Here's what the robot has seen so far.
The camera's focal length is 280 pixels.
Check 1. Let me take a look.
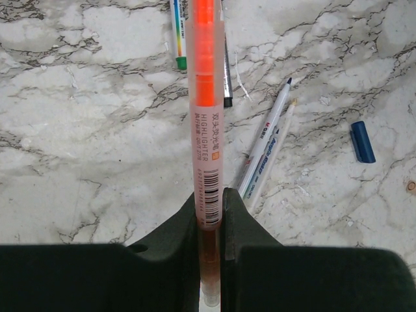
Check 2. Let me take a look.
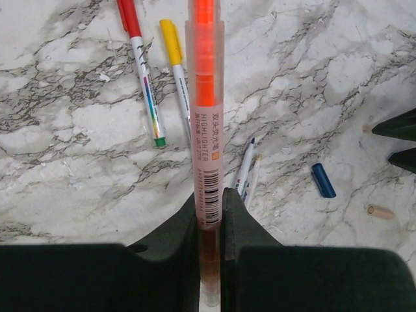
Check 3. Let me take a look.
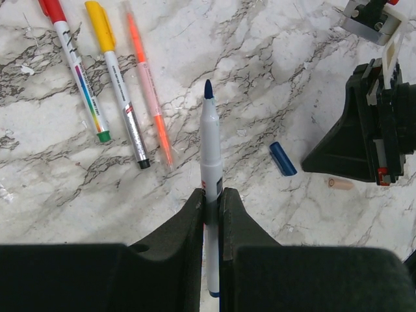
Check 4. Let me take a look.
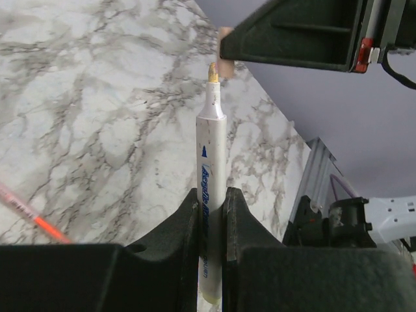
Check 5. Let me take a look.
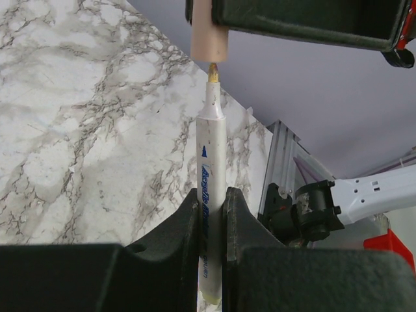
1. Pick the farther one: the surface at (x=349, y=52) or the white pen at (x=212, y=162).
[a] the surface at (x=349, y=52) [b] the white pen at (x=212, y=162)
[a] the surface at (x=349, y=52)
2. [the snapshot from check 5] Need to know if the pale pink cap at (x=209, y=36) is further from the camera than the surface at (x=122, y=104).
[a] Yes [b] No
[b] No
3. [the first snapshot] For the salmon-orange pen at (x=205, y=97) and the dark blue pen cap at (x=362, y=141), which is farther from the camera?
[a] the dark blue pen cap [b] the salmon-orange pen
[a] the dark blue pen cap
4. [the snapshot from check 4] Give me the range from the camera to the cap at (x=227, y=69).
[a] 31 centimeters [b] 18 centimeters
[b] 18 centimeters
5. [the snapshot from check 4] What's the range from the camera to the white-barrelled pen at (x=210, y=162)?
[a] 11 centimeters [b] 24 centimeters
[a] 11 centimeters
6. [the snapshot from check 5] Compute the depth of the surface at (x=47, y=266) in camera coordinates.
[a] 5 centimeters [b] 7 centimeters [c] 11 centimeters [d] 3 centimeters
[d] 3 centimeters
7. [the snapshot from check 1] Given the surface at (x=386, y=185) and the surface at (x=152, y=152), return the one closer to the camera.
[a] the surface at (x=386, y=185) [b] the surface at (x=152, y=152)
[b] the surface at (x=152, y=152)
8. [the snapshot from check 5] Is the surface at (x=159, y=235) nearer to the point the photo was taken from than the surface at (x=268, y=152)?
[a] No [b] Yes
[b] Yes
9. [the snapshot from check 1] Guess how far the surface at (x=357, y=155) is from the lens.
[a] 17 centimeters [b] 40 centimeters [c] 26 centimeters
[c] 26 centimeters
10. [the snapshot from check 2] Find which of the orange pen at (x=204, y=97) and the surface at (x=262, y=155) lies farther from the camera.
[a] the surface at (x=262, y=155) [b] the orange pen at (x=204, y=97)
[a] the surface at (x=262, y=155)
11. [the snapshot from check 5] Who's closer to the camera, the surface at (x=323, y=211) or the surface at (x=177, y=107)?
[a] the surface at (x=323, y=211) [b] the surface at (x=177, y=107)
[a] the surface at (x=323, y=211)
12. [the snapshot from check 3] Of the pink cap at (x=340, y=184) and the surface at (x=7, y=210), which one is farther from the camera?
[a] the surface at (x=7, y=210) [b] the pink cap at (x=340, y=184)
[b] the pink cap at (x=340, y=184)
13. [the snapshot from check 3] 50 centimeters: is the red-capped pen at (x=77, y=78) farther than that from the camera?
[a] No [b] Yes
[a] No
